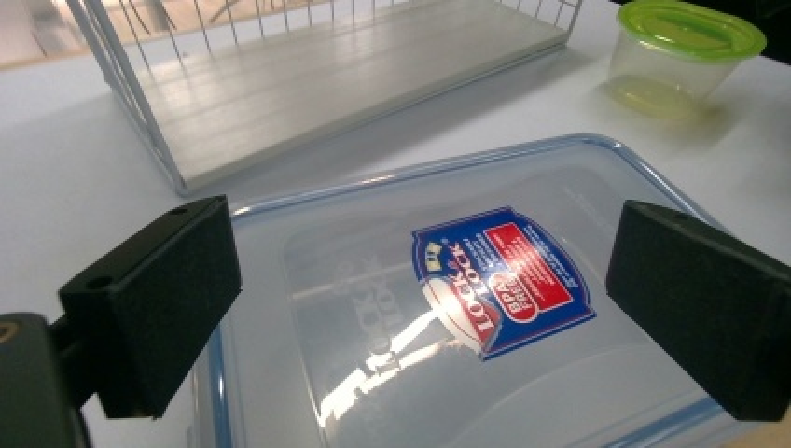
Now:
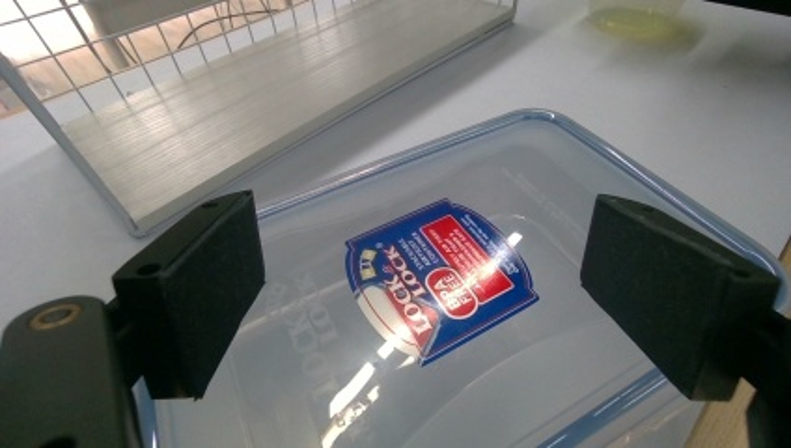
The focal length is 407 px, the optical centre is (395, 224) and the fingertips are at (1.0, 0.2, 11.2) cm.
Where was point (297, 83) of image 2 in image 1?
[350, 71]
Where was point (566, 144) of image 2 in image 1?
[625, 173]
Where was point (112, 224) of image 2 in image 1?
[159, 180]
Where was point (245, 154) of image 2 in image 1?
[296, 132]
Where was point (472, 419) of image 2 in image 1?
[529, 418]
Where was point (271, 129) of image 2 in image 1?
[322, 113]
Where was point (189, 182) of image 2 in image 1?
[240, 150]
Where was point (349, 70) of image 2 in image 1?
[402, 66]
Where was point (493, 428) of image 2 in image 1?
[548, 430]
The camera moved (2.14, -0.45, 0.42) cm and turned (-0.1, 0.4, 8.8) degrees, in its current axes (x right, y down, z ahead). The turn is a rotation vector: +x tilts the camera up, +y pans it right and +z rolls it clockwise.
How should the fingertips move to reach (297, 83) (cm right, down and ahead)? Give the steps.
Match in image 1: (350, 71)
Lens distortion: small
With the camera's turn undone = (350, 71) rotated by (0.1, -0.4, -8.8) degrees = (324, 79)
Disparity in x = 324 - 297 = 27 px
Pixels from centre = 324 - 395 = -71 px
Depth = (focal length * move right - pixels from centre * move ahead) / disparity = (407 * 2.14 - (-71) * 0.42) / 27 = (870.98 - (-29.82)) / 27 = 900.8 / 27 = 33.4 cm
Right of the camera = (x - centre x) * depth / focal length = (297 - 395) * 33.4 / 407 = -8.0 cm
Down from the camera = (y - centre y) * depth / focal length = (83 - 224) * 33.4 / 407 = -11.6 cm
Offset = (right, down, depth) - fingertips = (-8.0, -11.6, 33.4) - (1.0, 0.2, 11.2) = (-9.0, -11.8, 22.2) cm
Between the fingers? no
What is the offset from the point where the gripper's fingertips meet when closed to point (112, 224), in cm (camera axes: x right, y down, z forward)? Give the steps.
Match in image 1: (159, 180)
Lens distortion: small
With the camera's turn undone = (159, 180) rotated by (0.1, -0.4, -8.8) degrees = (151, 216)
Disparity in x = 151 - 112 = 39 px
Pixels from centre = 151 - 395 = -244 px
Depth = (focal length * move right - pixels from centre * move ahead) / disparity = (407 * 2.14 - (-244) * 0.42) / 39 = (870.98 - (-102.48)) / 39 = 973.46 / 39 = 25.0 cm
Right of the camera: about -17.6 cm
Down from the camera: about 0.0 cm
Offset = (right, down, depth) - fingertips = (-17.6, 0.0, 25.0) - (1.0, 0.2, 11.2) = (-18.6, -0.2, 13.8) cm
Between the fingers? no
